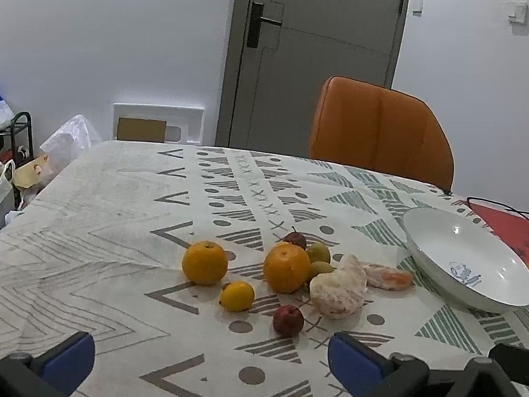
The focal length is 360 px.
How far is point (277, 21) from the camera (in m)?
1.492
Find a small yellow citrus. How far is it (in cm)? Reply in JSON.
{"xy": [238, 296], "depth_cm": 28.7}
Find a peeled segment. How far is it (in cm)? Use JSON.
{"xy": [390, 276], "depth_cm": 33.3}
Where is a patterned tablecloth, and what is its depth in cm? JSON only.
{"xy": [119, 236], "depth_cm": 35.3}
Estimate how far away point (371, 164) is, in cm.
91.2
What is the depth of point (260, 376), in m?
0.239
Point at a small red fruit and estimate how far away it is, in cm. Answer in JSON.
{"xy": [288, 320], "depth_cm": 27.0}
